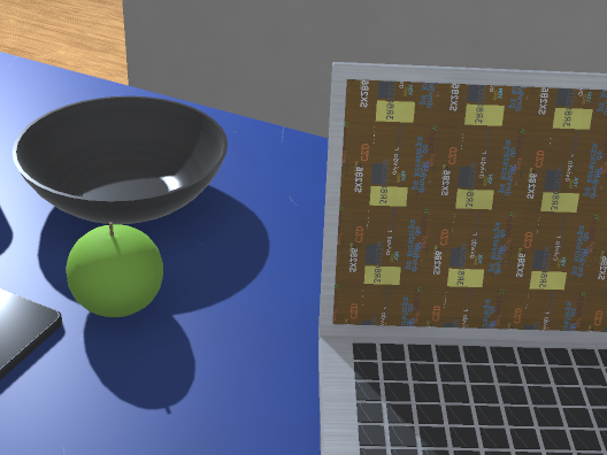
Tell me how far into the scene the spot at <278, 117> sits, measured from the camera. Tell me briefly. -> 130.7 centimeters.
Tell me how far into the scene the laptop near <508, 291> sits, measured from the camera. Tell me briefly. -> 63.8 centimeters.
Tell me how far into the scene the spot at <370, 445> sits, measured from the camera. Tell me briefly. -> 56.7 centimeters.
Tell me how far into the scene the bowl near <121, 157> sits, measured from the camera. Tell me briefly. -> 83.9 centimeters.
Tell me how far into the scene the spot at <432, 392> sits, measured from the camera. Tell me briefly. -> 60.6 centimeters.
